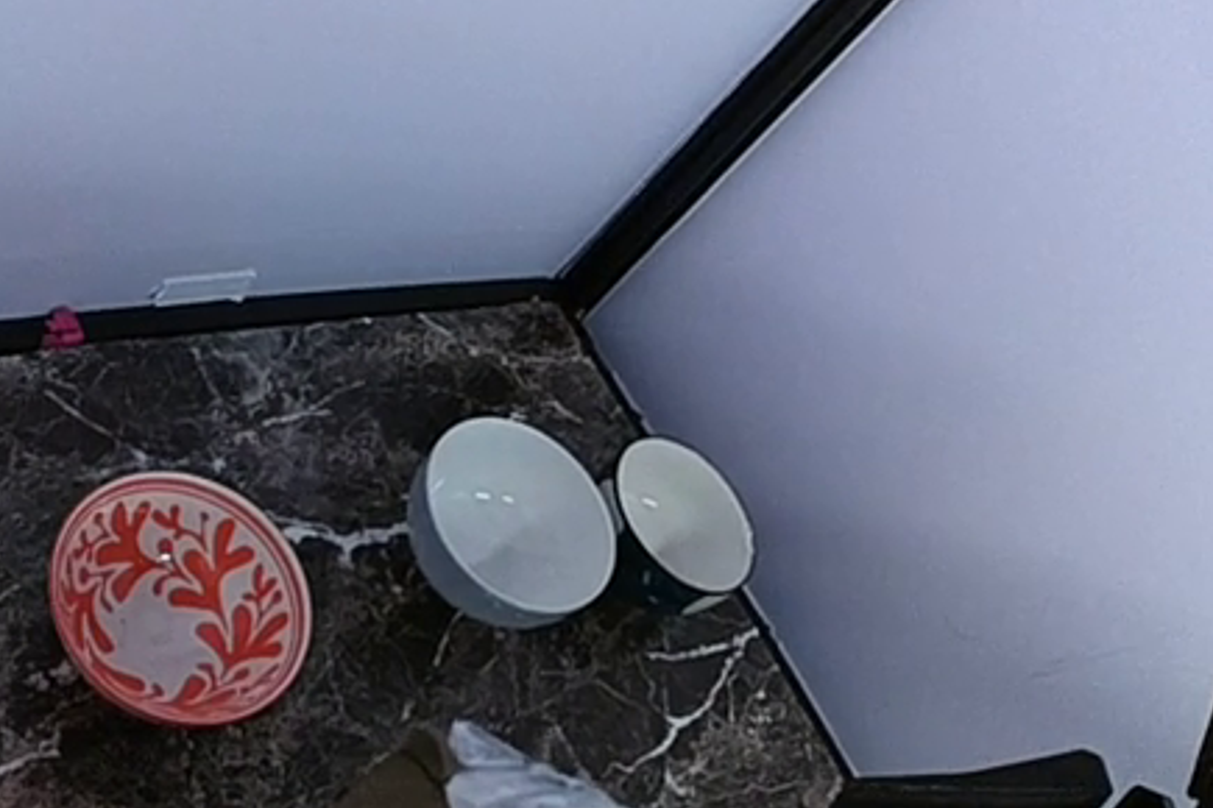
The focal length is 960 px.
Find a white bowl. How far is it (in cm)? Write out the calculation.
Location: (511, 530)
Edge pixels: (432, 451), (584, 603)
Span in the image = sqrt((584 - 432)^2 + (603 - 451)^2) = 215 px
Physical span: about 11.3 cm
Distance from the camera = focal length * physical span / span in the image = 960 * 11.3 / 215 = 50.5 cm
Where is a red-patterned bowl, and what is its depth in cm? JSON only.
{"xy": [177, 583], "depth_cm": 41.6}
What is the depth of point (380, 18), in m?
0.445
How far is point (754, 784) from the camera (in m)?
0.571
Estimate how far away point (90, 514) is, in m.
0.370
